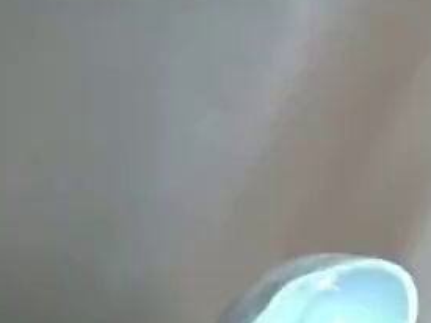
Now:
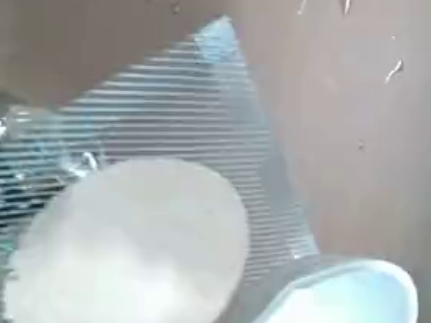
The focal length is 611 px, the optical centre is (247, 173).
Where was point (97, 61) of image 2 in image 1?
out of view
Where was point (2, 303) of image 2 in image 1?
out of view
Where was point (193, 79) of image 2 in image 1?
out of view
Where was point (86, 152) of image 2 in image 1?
out of view
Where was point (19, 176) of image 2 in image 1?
out of view
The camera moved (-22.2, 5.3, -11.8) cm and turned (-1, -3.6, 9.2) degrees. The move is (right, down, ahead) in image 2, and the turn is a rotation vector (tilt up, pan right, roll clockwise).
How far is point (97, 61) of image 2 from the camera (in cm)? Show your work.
Match in image 1: out of view, so can't triangulate
Depth ≈ 29.4 cm
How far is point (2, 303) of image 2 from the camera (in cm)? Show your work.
Match in image 1: out of view, so can't triangulate
Depth ≈ 17.6 cm
